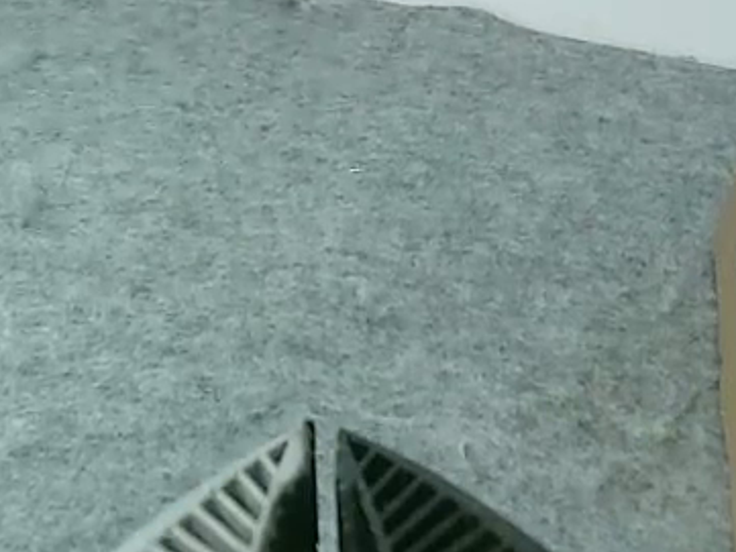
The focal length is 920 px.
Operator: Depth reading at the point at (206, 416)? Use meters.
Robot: 0.302 metres
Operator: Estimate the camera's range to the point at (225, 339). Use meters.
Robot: 0.328 metres
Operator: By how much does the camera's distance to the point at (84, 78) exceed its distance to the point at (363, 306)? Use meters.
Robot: 0.116 metres
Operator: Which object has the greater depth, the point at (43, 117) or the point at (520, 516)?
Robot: the point at (43, 117)
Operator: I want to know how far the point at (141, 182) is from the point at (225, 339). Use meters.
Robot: 0.104 metres
